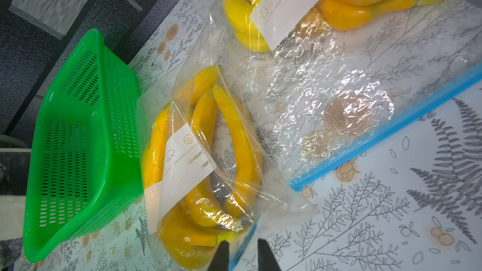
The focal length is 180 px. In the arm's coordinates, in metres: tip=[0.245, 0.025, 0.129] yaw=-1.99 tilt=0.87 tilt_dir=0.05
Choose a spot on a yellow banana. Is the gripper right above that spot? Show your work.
Yellow banana: pixel (241, 200)
Spot straight below the gripper: (294, 227)
Gap right in the image ≈ -0.049 m
Gap up in the image ≈ 0.025 m
Image right, in the arm's axes = (cos(yaw), sin(yaw)) = (cos(-1.99), sin(-1.99)) = (-0.407, -0.913)
Image up, in the arm's axes = (-sin(yaw), cos(yaw)) = (0.913, -0.407)
Move = gap right × image right + gap up × image up = -0.049 × (-0.407, -0.913) + 0.025 × (0.913, -0.407) = (0.043, 0.035) m
New position = tip + move = (0.245, 0.025) + (0.043, 0.035) = (0.288, 0.060) m
Distance to move = √(0.043² + 0.035²) = 0.055 m
Lined up (within 0.02 m)? 0.055 ≥ 0.02, so no
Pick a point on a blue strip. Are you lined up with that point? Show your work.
Blue strip: pixel (428, 102)
Spot straight below the gripper: (294, 227)
Gap right in the image ≈ 0.131 m
Gap up in the image ≈ 0.107 m
Image right, in the arm's axes = (cos(yaw), sin(yaw)) = (cos(-1.99), sin(-1.99)) = (-0.407, -0.913)
Image up, in the arm's axes = (-sin(yaw), cos(yaw)) = (0.913, -0.407)
Move = gap right × image right + gap up × image up = 0.131 × (-0.407, -0.913) + 0.107 × (0.913, -0.407) = (0.044, -0.163) m
New position = tip + move = (0.245, 0.025) + (0.044, -0.163) = (0.289, -0.138) m
Distance to move = √(0.044² + (-0.163)²) = 0.169 m
Lined up (within 0.02 m)? 0.169 ≥ 0.02, so no
